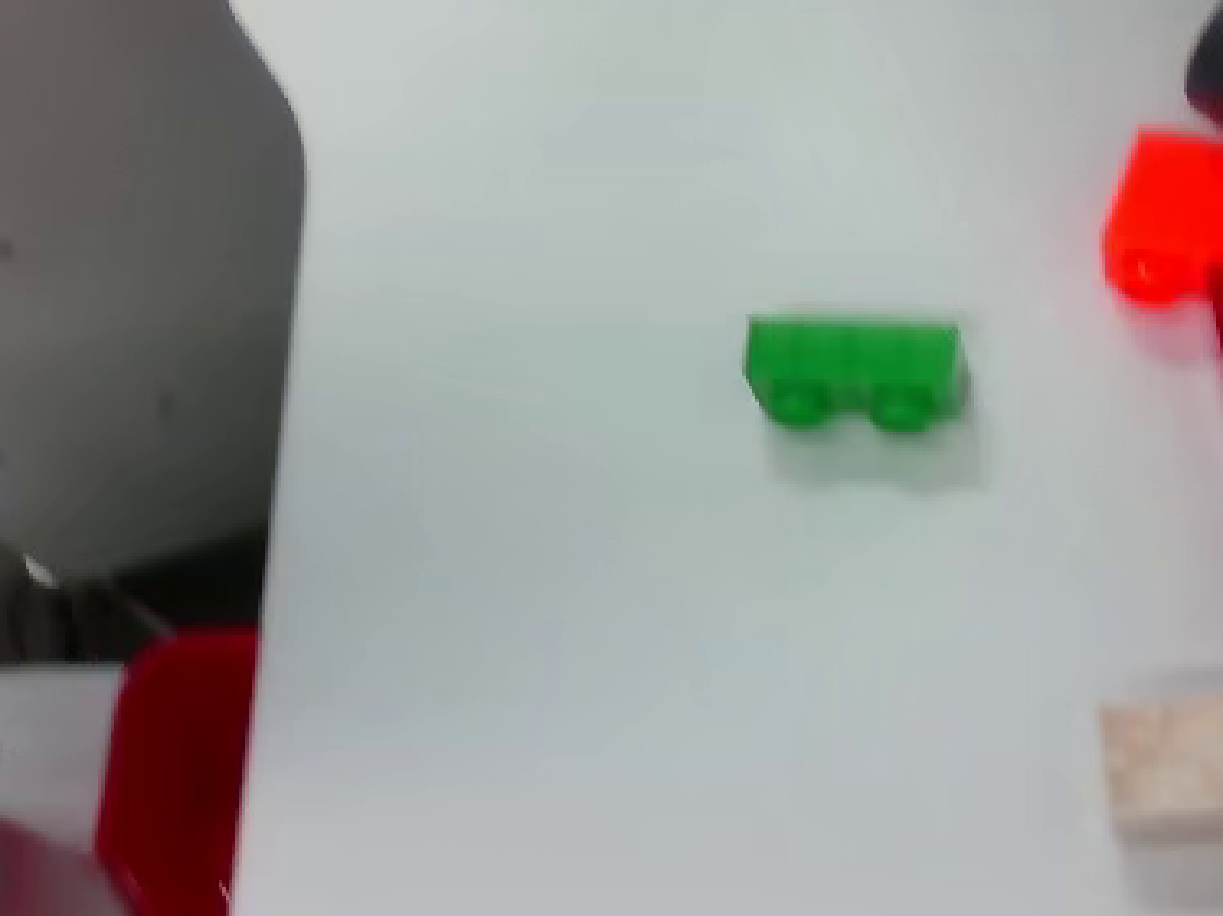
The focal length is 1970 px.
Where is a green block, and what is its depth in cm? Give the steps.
Position in the image: (855, 371)
Edge pixels: (743, 372), (965, 377)
Size in pixels = sqrt((965 - 743)^2 + (377 - 372)^2) = 222 px
Actual size ≈ 3.3 cm
Depth = focal length * actual size / size in pixels = 1970 * 3.3 / 222 = 29.3 cm
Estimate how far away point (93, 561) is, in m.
1.100
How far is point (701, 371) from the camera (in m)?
0.318
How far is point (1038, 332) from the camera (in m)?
0.305
